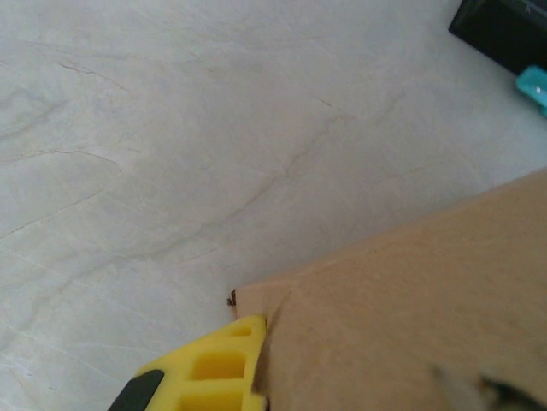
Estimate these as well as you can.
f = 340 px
Operator: farther from camera: pixel 303,83 or pixel 139,344?
Robot: Pixel 303,83
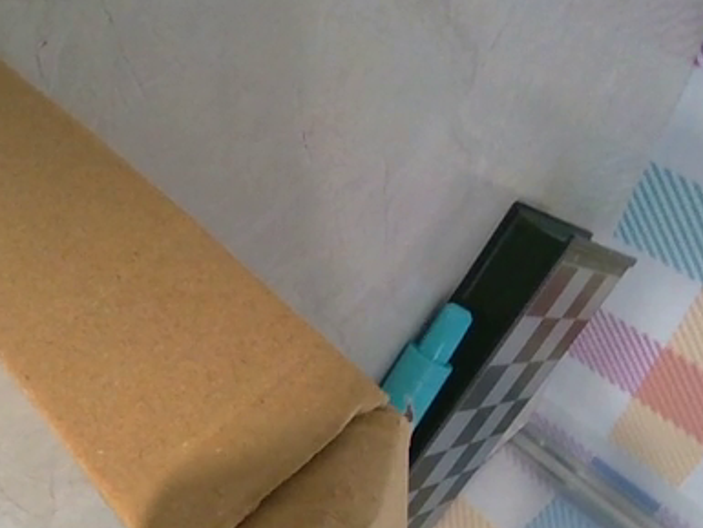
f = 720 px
Operator: farther from camera: pixel 212,501 or pixel 581,231?
Robot: Pixel 581,231
